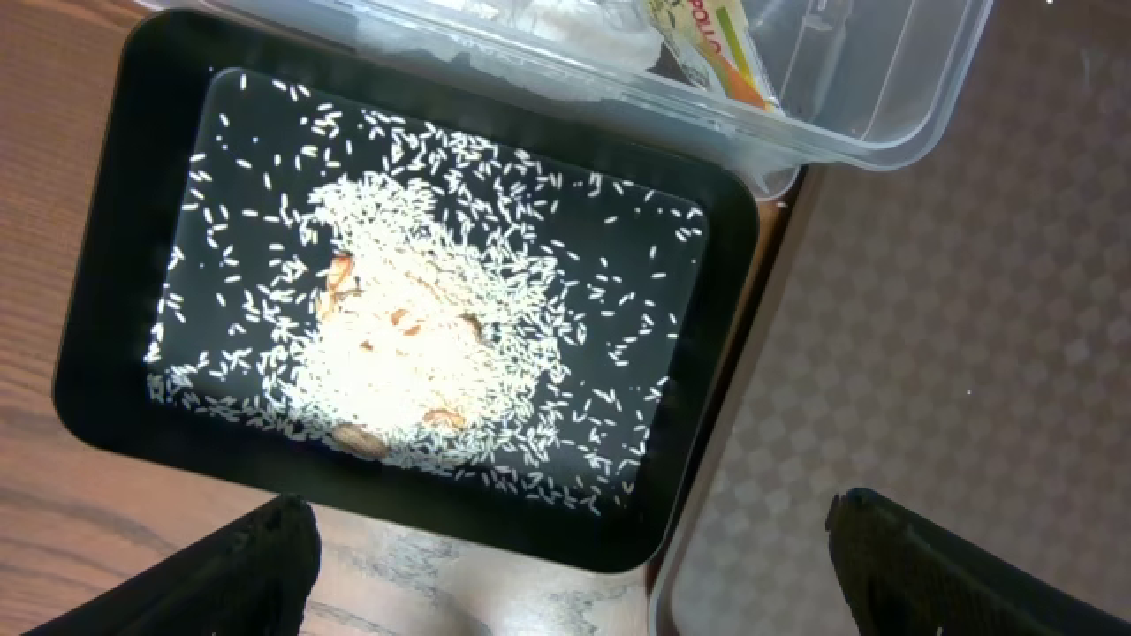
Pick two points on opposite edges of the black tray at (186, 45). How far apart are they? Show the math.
True size ~ 19.5 cm
Opposite edges: (353, 509), (458, 91)
Size in the image = sqrt((458 - 353)**2 + (509 - 91)**2) = 431 px
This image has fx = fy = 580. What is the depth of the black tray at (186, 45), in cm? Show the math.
Distance = focal length * true size / size in the image = 580 * 19.5 / 431 = 26.2 cm
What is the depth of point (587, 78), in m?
0.18
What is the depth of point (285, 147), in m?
0.27
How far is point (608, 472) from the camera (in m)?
0.29
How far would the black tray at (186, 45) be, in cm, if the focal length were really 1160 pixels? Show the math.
Distance = focal length * true size / size in the image = 1160 * 19.5 / 431 = 52.5 cm
